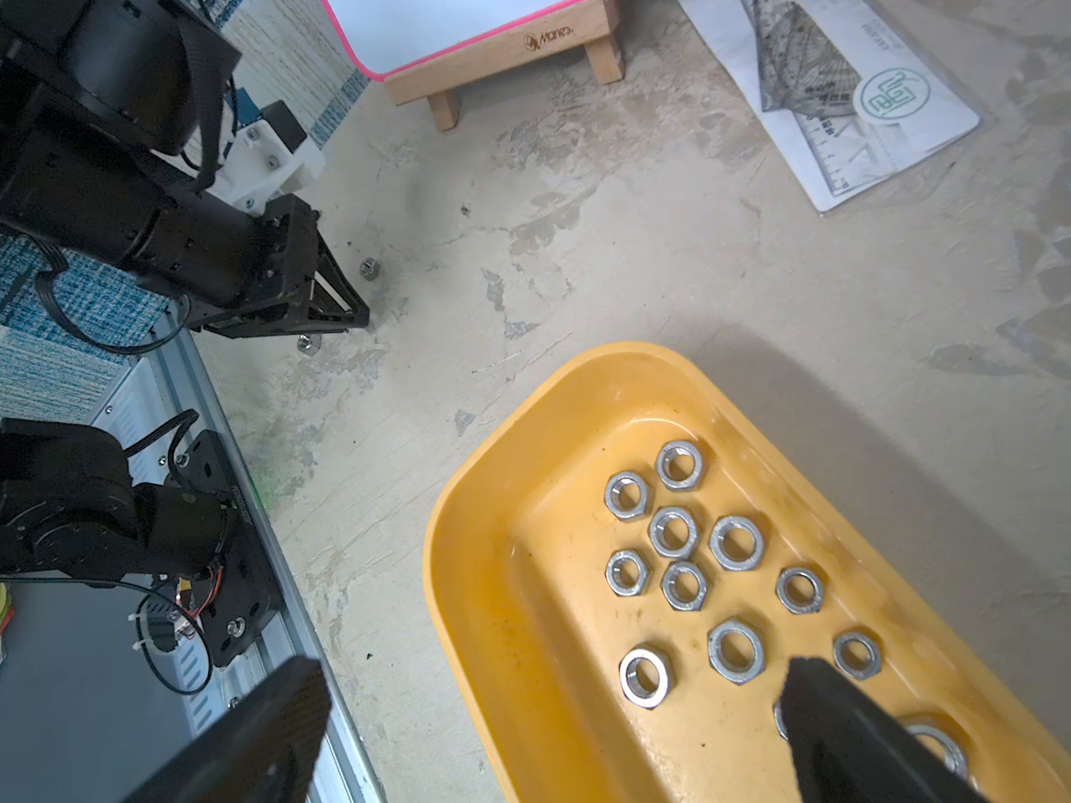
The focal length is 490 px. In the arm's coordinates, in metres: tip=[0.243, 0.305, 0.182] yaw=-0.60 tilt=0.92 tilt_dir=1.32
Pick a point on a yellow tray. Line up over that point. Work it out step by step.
Yellow tray: pixel (613, 773)
Spot straight below the gripper: (701, 651)
Gap right in the image: about -0.047 m
Gap up in the image: about -0.052 m
Image right, in the arm's axes = (cos(yaw), sin(yaw)) = (cos(-0.60), sin(-0.60)) = (0.825, -0.565)
Image up, in the arm's axes = (-sin(yaw), cos(yaw)) = (0.565, 0.825)
Move = gap right * image right + gap up * image up = -0.047 * (0.825, -0.565) + (-0.052) * (0.565, 0.825) = (-0.068, -0.016) m
Target = tip + move = (0.243, 0.305) + (-0.068, -0.016) = (0.175, 0.289) m
Length of the move = sqrt((-0.068)^2 + (-0.016)^2) = 0.070 m
Lined up already (within 0.02 m)? 0.070 >= 0.02, so no
